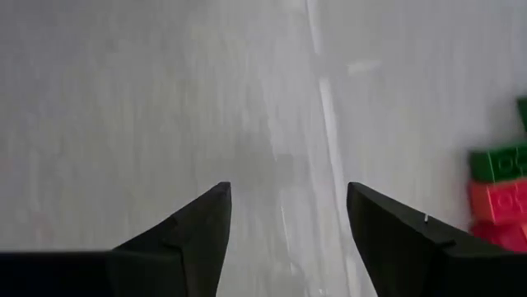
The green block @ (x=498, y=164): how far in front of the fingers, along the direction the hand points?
12.6 centimeters

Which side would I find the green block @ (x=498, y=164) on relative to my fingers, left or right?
right

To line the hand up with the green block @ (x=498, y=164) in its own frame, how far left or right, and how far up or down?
right: 20.4 centimeters / down: 4.3 centimeters

